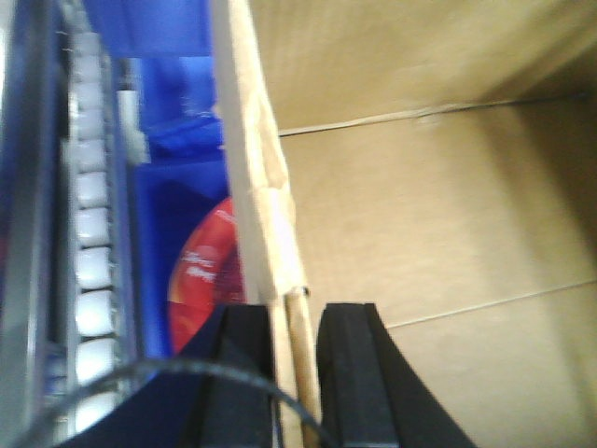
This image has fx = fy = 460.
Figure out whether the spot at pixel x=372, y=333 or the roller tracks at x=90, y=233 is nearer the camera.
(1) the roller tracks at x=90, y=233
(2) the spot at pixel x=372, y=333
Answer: (2) the spot at pixel x=372, y=333
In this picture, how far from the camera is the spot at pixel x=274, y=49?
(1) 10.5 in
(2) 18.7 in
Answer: (1) 10.5 in
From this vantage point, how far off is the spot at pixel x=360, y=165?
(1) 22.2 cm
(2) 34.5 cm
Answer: (2) 34.5 cm
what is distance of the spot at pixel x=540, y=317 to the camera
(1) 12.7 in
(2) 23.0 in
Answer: (1) 12.7 in
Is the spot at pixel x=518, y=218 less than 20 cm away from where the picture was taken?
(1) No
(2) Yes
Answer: (1) No
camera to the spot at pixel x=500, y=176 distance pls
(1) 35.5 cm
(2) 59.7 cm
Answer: (1) 35.5 cm
